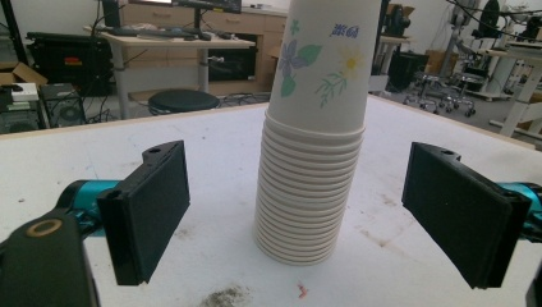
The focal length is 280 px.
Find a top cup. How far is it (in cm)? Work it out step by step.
Position in the image: (321, 85)
Endpoints: (281, 56), (370, 70)
Apparent size = sqrt((370 - 281)^2 + (70 - 56)^2) = 90 px
Physical size: about 5.5 cm
Distance from the camera = focal length * physical size / apparent size = 280 * 5.5 / 90 = 17.1 cm
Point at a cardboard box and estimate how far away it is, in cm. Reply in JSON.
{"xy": [15, 72], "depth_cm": 184.8}
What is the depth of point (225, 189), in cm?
29.7
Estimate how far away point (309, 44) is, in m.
0.155
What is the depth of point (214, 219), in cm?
25.3
